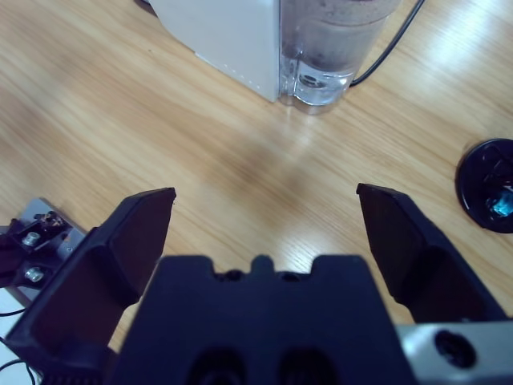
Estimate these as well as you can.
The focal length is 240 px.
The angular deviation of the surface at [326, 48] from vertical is 5 degrees.
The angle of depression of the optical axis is 82 degrees.
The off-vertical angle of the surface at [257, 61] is 0 degrees.
